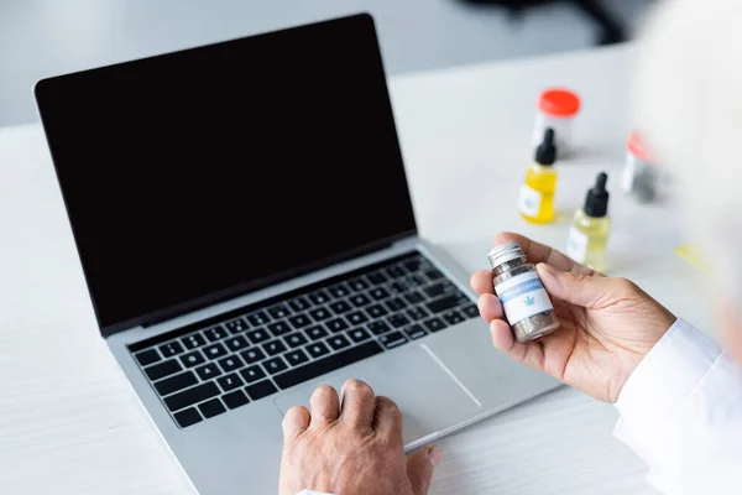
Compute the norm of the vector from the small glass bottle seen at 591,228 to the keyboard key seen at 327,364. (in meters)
0.284 m

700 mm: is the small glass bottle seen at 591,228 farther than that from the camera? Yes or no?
yes

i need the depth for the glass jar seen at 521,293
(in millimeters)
Roughly 1071 mm.

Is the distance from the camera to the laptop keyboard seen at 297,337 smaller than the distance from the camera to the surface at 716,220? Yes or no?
no

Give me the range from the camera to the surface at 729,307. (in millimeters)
Estimated at 868 mm.

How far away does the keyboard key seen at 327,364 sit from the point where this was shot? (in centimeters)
It's 113.1 cm away.

